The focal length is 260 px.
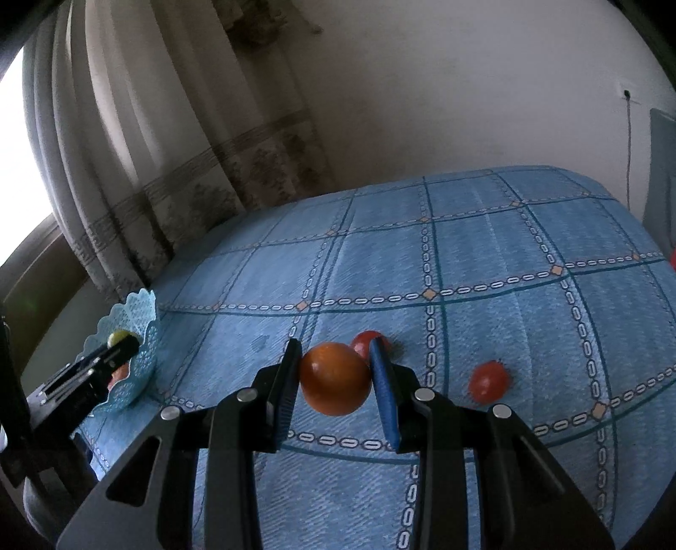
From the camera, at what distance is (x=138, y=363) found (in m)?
0.204

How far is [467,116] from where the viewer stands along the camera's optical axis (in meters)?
0.772

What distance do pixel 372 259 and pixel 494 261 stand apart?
0.130m

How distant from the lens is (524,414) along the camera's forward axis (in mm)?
115

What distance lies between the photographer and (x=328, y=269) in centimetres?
29.5

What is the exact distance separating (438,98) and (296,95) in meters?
0.578

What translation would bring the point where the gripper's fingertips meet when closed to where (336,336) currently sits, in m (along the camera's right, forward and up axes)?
(0.000, 0.094, -0.013)

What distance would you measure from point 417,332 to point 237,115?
74.8cm

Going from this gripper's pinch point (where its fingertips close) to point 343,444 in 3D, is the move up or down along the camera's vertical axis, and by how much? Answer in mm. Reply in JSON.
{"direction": "down", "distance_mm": 74}

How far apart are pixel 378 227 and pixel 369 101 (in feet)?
2.726

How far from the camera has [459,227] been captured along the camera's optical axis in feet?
0.892

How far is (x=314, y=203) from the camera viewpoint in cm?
47.2

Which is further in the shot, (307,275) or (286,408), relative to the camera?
(307,275)

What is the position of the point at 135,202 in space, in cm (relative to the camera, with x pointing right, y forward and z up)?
(-40.1, 39.1, 15.4)

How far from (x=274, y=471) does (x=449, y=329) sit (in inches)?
6.67

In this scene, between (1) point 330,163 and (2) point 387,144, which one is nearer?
(2) point 387,144

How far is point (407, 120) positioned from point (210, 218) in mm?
811

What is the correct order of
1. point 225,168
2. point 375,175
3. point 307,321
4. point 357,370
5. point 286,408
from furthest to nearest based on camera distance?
point 375,175, point 225,168, point 307,321, point 357,370, point 286,408

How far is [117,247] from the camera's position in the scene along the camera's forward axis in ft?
1.109

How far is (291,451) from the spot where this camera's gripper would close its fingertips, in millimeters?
95

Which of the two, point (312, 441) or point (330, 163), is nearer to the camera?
point (312, 441)

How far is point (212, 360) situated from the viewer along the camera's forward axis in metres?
0.244

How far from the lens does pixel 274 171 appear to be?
0.755m

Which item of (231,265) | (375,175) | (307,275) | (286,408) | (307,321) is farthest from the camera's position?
(375,175)

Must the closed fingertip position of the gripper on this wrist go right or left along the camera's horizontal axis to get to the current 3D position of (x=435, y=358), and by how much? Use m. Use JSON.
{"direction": "right", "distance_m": 0.072}

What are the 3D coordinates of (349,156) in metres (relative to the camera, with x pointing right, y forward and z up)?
(0.058, 1.038, 0.533)

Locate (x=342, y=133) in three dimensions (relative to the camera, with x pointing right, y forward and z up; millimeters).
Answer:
(26, 976, 615)
